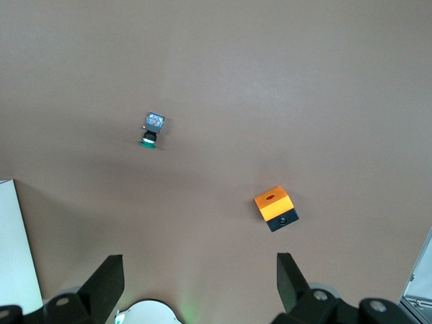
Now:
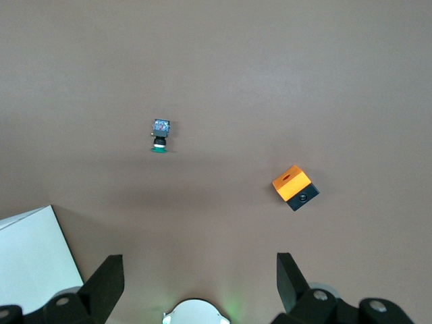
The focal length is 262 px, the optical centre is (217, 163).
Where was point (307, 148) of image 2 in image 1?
[294, 172]
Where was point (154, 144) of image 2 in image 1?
[144, 138]
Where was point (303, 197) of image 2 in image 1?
[283, 220]
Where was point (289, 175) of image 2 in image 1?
[273, 196]
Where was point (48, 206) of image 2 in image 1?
[11, 180]
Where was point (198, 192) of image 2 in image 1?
[179, 194]
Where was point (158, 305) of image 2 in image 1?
hidden
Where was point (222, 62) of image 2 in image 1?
[231, 69]
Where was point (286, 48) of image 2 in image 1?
[296, 71]
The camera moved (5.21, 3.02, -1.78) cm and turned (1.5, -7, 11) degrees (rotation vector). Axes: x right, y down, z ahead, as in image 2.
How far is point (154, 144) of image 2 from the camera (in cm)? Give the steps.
In image 1: (144, 138)
Lens distortion: small
Corrected for the turn = (144, 138) rotated by (-1.5, 7, -11) degrees = (175, 156)
Parallax in x = 175 - 154 = 21 px
Pixels from centre = 175 - 217 = -42 px
Depth = (focal length * move right - pixels from centre * move ahead) / parallax = (262 * 5.21 - (-42) * (-1.78)) / 21 = (1365.02 - 74.76) / 21 = 1290.26 / 21 = 61.4 cm
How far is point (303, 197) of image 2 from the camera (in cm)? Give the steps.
In image 1: (283, 220)
Lens distortion: small
Corrected for the turn = (283, 220) rotated by (-1.5, 7, -11) degrees = (330, 212)
Parallax in x = 330 - 303 = 27 px
Pixels from centre = 330 - 217 = 113 px
Depth = (focal length * move right - pixels from centre * move ahead) / parallax = (262 * 5.21 - 113 * (-1.78)) / 27 = (1365.02 - (-201.14)) / 27 = 1566.16 / 27 = 58.0 cm
